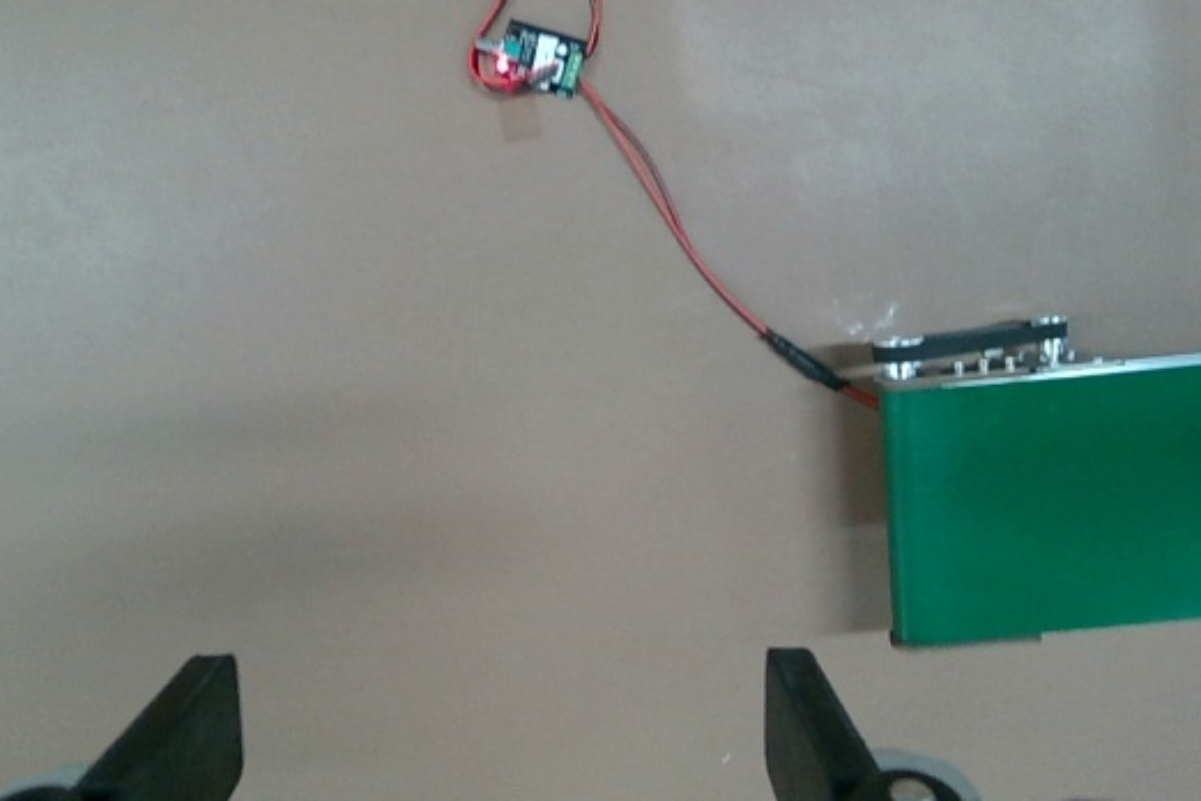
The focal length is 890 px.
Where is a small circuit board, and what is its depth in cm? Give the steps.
Position in the image: (539, 54)
Opposite edges: (499, 47), (581, 71)
Size in the image = √((581 − 499)² + (71 − 47)²) = 85 px
True size ≈ 5.0 cm
Distance = focal length × true size / size in the image = 890 × 5.0 / 85 = 52.4 cm
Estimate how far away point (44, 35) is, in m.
0.542
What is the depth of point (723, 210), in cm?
54.9
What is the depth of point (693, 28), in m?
0.537
